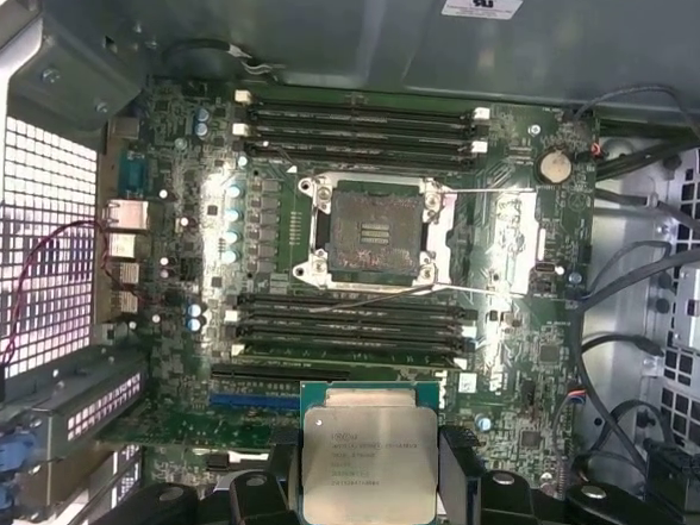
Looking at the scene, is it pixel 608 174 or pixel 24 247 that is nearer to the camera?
pixel 24 247

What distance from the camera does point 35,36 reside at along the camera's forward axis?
166mm

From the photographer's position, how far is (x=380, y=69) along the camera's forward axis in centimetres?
27.3

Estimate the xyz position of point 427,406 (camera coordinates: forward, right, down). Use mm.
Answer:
(150, 25, 46)

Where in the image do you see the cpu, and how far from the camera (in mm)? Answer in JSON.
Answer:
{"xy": [367, 462], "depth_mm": 145}

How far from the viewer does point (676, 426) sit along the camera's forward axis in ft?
1.022

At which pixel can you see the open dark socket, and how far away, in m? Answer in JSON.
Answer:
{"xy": [375, 232], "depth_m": 0.306}

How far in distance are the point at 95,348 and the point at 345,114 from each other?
0.688 ft

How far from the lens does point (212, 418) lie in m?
0.275

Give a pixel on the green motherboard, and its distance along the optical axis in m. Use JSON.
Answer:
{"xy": [510, 330], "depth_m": 0.314}

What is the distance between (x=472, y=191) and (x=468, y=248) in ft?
0.142

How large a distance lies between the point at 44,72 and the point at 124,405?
0.183 m

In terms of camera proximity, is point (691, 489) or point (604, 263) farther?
point (604, 263)

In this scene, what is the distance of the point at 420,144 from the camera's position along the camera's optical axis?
1.002ft

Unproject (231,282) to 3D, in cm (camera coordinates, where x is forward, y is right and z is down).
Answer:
(30.7, -7.7, 1.3)

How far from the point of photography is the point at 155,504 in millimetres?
93

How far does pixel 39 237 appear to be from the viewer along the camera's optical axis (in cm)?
21.6

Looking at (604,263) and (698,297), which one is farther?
(604,263)

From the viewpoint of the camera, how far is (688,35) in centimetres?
20.2

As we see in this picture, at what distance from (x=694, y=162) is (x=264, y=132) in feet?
0.932
